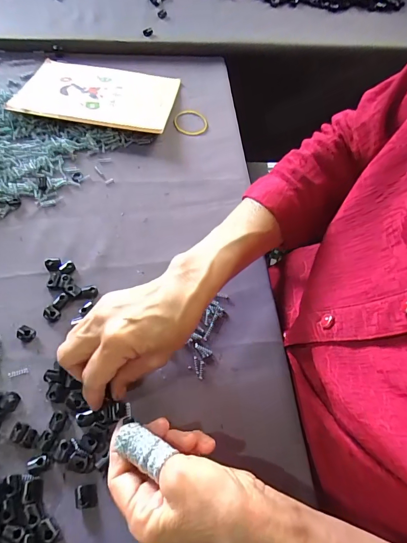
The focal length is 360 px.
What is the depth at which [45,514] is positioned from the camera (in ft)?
0.859

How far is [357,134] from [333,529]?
0.293 meters

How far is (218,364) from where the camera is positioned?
32.8 cm

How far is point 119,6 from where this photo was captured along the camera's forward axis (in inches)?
24.46

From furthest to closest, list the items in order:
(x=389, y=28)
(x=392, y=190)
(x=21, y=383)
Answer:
1. (x=389, y=28)
2. (x=21, y=383)
3. (x=392, y=190)

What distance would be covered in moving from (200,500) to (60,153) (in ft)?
1.315

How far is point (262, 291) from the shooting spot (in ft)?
1.206

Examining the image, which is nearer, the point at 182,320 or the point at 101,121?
the point at 182,320

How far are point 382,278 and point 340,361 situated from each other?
69 millimetres

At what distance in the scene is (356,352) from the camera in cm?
27.0

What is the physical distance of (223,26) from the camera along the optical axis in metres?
0.613

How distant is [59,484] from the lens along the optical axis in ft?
0.895

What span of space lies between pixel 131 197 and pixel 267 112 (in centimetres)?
42.2

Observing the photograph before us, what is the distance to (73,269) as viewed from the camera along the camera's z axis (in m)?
0.358

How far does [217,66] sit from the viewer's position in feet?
1.867

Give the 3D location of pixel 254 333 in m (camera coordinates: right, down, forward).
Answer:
(0.048, 0.058, 0.343)

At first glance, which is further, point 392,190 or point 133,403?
point 133,403

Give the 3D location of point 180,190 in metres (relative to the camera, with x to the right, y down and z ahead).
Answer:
(-0.029, -0.099, 0.430)

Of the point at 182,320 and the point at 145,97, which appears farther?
the point at 145,97

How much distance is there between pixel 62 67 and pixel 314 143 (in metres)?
0.419

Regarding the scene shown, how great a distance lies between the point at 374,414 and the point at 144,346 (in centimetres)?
15.8

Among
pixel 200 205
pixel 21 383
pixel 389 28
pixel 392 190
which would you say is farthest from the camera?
pixel 389 28

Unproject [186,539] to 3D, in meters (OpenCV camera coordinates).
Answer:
(-0.010, 0.155, 0.213)
